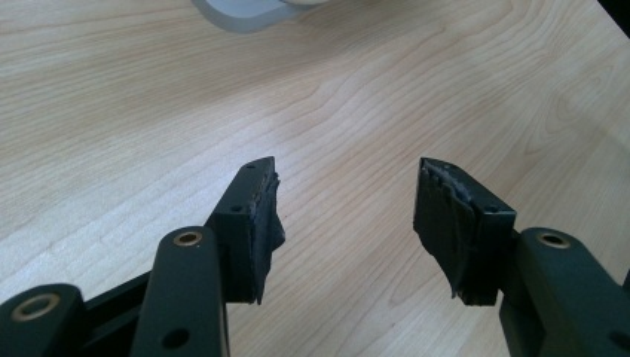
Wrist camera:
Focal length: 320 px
more distant of the surface at (x=626, y=247) / the surface at (x=253, y=261): surface at (x=626, y=247)
more distant of the surface at (x=445, y=78) / the surface at (x=49, y=255): surface at (x=445, y=78)
more distant of the surface at (x=568, y=210) / the surface at (x=327, y=92): surface at (x=568, y=210)
the surface at (x=76, y=106) depth (cm): 15
the surface at (x=253, y=261) to the surface at (x=445, y=78) straight line (cm): 25
